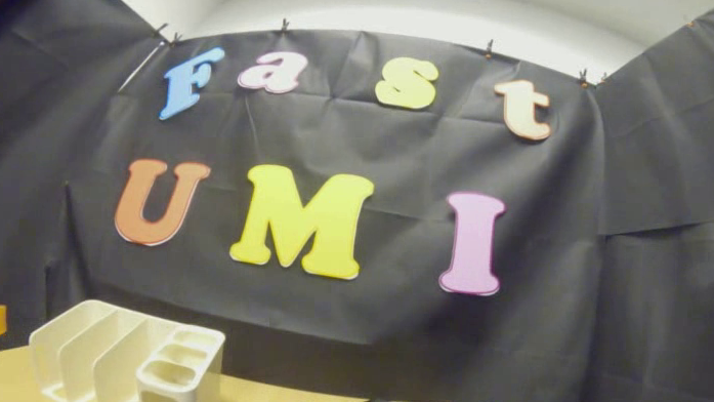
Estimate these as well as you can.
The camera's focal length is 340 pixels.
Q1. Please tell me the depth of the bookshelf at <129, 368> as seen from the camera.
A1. That's 44.5 centimeters.

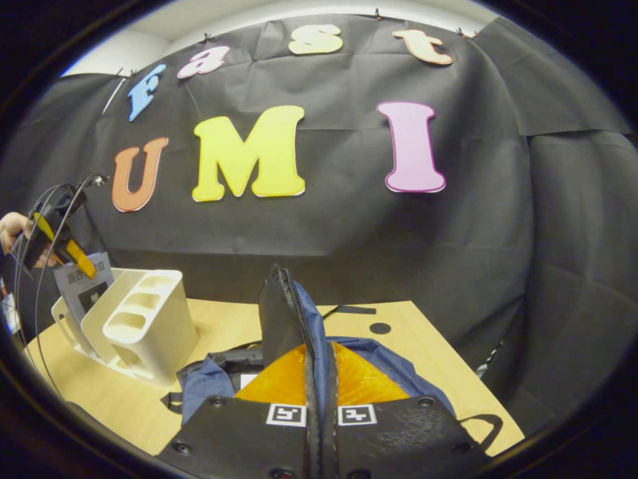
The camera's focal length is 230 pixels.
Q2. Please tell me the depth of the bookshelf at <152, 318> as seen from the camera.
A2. That's 28.3 centimeters.

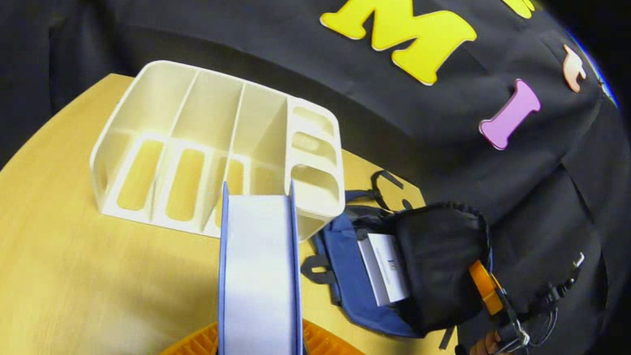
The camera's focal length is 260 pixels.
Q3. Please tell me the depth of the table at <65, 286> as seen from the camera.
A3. That's 17.5 centimeters.

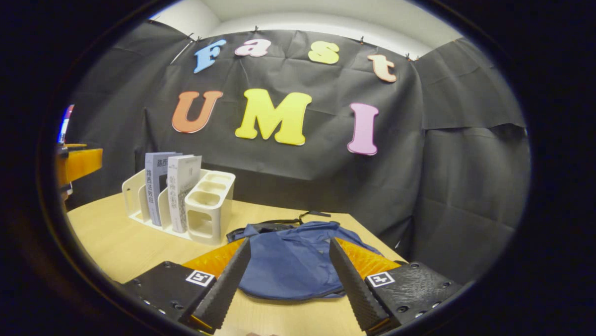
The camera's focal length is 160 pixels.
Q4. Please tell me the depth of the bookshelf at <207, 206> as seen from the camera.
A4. That's 34.5 centimeters.

